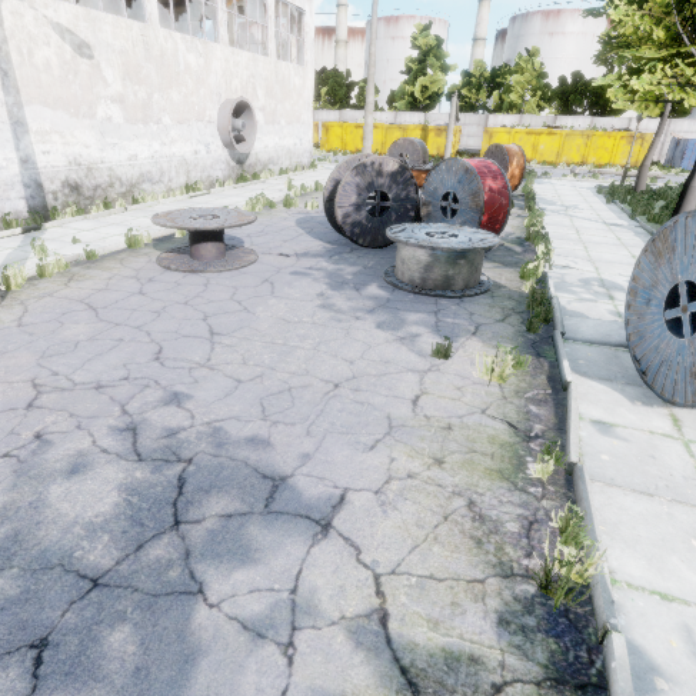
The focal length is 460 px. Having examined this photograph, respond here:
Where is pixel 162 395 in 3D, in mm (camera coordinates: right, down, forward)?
(-2018, 500, 4932)

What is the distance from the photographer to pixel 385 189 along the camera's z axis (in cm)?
1024

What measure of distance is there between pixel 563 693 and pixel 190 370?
443cm

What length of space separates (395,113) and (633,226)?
35586 millimetres

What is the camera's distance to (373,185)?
10093mm

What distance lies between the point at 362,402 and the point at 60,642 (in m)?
3.14

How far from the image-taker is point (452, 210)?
11.0 metres

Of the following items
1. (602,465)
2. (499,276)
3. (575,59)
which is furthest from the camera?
(575,59)

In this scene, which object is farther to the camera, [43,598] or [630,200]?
[630,200]

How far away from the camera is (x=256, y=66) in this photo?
19.8m

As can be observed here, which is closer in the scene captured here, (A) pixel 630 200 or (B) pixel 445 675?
(B) pixel 445 675

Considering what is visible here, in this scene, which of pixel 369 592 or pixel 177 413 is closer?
pixel 369 592

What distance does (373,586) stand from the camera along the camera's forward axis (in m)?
3.09

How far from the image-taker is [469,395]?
17.1 ft

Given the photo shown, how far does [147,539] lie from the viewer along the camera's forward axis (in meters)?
3.31

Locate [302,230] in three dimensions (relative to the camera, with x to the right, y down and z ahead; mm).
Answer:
(-1258, -3215, 12257)

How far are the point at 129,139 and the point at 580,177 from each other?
84.2 feet

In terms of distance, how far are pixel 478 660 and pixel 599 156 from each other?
3980 centimetres

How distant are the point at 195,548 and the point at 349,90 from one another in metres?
53.4

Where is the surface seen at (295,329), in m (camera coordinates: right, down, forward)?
(-0.77, -0.28, 6.58)

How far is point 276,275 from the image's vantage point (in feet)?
28.7

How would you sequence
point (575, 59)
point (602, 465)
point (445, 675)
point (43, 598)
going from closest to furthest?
point (445, 675) < point (43, 598) < point (602, 465) < point (575, 59)

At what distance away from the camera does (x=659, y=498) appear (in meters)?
3.95
